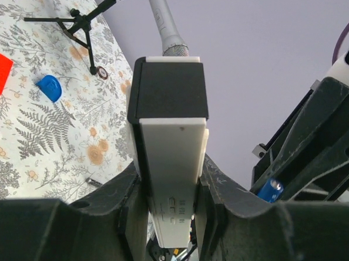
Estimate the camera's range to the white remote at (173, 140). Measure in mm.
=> 78 mm
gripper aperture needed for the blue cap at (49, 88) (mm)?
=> 47 mm
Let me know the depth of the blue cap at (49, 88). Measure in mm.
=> 481 mm
